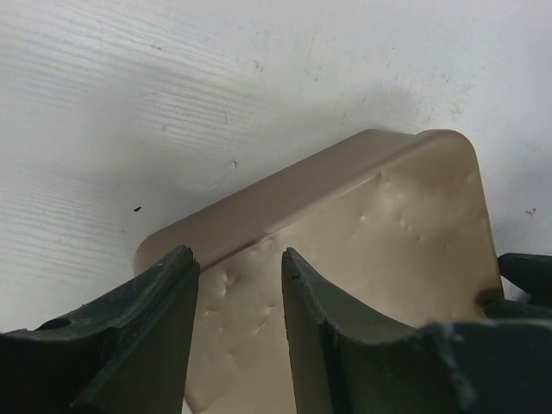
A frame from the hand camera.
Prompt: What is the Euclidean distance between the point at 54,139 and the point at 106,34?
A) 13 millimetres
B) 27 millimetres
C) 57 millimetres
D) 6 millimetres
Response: C) 57 millimetres

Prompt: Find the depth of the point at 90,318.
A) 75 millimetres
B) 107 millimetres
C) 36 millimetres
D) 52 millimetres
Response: A) 75 millimetres

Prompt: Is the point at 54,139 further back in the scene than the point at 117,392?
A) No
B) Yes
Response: B) Yes

